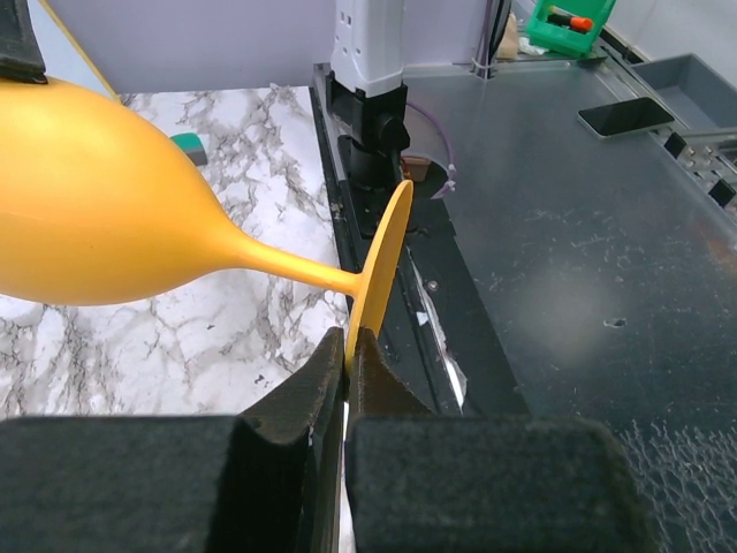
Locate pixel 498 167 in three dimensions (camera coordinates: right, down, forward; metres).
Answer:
(0.178, -0.162, 0.637)

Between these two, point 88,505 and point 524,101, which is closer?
point 88,505

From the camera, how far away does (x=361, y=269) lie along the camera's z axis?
510mm

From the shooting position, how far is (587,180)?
0.633 metres

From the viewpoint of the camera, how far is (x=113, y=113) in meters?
0.145

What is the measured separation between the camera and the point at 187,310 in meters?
0.461

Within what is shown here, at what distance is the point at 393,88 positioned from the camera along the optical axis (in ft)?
1.487

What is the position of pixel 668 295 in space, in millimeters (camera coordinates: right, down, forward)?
(340, 15, 513)

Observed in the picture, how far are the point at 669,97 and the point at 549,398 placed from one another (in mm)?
2558

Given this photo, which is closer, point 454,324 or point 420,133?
point 454,324

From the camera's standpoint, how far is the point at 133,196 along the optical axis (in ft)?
0.447

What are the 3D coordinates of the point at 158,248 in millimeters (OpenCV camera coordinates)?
(-67, -11, 141)

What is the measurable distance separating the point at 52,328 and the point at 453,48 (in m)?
0.729

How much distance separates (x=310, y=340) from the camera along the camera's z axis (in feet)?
1.472

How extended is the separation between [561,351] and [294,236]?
1.049ft

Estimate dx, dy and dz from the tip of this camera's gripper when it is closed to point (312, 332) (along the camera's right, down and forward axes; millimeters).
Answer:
(-53, 32, 306)

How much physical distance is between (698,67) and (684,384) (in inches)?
98.88

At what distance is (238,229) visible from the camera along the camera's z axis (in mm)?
153

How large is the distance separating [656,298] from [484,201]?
0.763ft

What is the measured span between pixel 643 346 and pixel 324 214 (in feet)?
1.265

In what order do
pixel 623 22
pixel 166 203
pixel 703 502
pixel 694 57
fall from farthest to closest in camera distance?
pixel 623 22 → pixel 694 57 → pixel 703 502 → pixel 166 203

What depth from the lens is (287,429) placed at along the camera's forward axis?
70 mm

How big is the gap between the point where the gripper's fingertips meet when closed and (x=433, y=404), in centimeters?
28.9

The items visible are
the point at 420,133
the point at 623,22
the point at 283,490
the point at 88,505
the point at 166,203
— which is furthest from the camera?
the point at 623,22

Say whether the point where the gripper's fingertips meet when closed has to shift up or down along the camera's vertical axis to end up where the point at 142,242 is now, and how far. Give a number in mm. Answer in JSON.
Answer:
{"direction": "up", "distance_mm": 31}

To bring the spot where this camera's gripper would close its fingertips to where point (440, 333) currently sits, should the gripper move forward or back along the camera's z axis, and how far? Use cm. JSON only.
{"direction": "forward", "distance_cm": 31.1}
